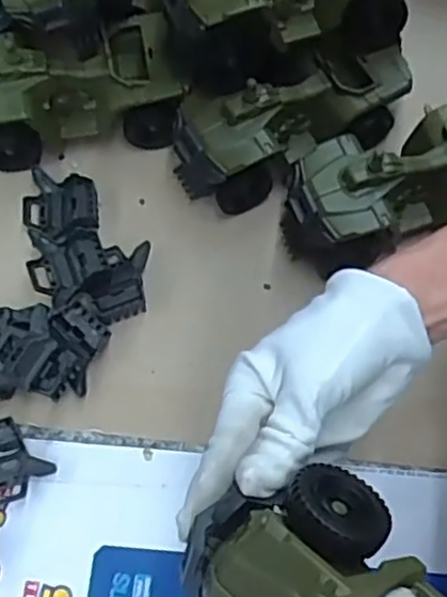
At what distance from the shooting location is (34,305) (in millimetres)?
545

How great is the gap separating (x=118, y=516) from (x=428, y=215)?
0.32 meters

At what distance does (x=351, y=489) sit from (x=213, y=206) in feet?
1.06

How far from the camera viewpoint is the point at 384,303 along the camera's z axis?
33.3 centimetres

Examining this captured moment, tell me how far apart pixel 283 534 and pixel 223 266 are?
323mm

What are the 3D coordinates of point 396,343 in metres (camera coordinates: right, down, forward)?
(0.080, 0.021, 0.334)

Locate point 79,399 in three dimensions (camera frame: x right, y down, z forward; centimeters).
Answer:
(-10.3, 7.3, 52.8)

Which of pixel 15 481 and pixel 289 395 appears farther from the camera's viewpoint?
pixel 15 481

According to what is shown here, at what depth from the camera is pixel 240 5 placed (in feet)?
1.61

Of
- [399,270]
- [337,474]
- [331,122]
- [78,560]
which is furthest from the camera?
[331,122]

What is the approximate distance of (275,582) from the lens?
0.27 meters

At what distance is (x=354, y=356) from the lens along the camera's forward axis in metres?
0.32

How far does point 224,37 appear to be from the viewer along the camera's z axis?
0.51 metres

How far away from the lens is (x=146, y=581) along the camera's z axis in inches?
18.94

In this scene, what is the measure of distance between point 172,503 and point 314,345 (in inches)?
8.81

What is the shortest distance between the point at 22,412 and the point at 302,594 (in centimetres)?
31.6

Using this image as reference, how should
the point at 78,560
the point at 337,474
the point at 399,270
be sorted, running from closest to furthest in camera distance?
the point at 337,474
the point at 399,270
the point at 78,560

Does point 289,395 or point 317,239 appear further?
point 317,239

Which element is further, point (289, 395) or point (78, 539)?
point (78, 539)

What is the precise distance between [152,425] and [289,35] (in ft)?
0.98

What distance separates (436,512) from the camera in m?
0.49

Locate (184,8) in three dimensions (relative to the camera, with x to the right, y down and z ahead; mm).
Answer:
(-26, -193, 502)

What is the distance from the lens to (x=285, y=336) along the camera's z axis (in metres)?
0.34
